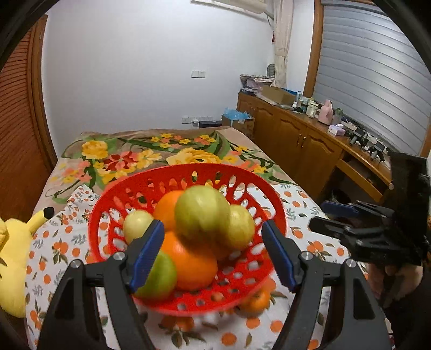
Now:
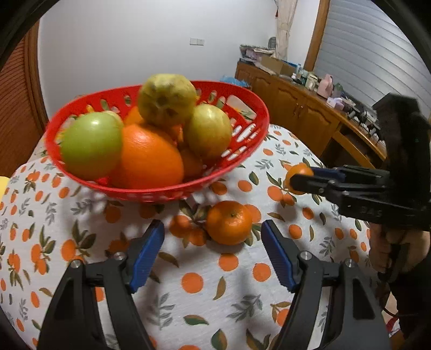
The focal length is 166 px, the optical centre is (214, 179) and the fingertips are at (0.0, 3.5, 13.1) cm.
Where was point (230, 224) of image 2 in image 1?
[255, 303]
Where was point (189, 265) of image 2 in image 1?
[225, 328]
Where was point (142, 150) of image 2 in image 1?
[189, 268]
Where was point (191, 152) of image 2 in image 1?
[220, 245]
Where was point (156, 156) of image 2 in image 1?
[201, 269]
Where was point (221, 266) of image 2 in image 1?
[248, 326]
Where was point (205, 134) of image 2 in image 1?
[235, 240]
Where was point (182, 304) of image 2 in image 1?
out of view
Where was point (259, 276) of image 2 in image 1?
[274, 329]
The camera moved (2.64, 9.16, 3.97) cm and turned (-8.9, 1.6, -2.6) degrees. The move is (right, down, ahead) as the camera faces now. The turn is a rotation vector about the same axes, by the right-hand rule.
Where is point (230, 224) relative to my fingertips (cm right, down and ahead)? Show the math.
Same point in image 1: (255, 303)
Lens distortion: too large to triangulate
Depth: about 14.4 cm
Right of the camera = (x - centre x) * depth / focal length = (230 - 214) * 14.4 / 166 = 1.4 cm
Down from the camera = (y - centre y) * depth / focal length = (224 - 179) * 14.4 / 166 = 3.9 cm
Offset = (right, down, depth) - fingertips = (1.4, 3.9, 14.4) - (0.0, 3.5, 13.1) = (1.4, 0.4, 1.3) cm
Between the fingers? maybe
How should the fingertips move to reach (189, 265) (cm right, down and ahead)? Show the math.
Same point in image 1: (225, 328)
Lens distortion: too large to triangulate
Depth: about 14.3 cm
Right of the camera: about -2.4 cm
Down from the camera: about 8.3 cm
Offset = (right, down, depth) - fingertips = (-2.4, 8.3, 14.3) - (0.0, 3.5, 13.1) = (-2.4, 4.8, 1.2) cm
Between the fingers? no
